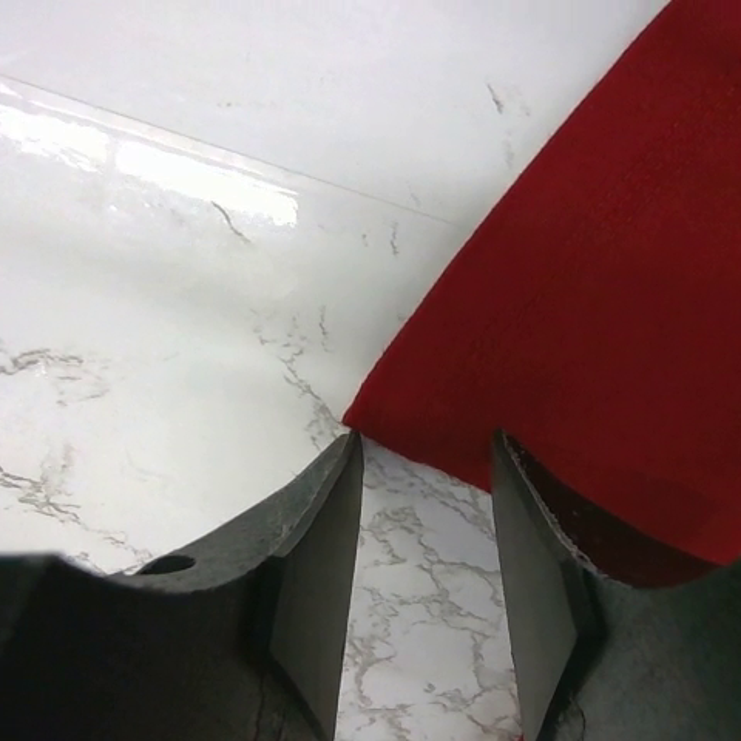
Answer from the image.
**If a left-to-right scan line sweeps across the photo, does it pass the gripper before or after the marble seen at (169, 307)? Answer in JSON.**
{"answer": "after"}

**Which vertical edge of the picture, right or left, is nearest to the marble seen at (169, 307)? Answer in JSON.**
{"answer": "left"}

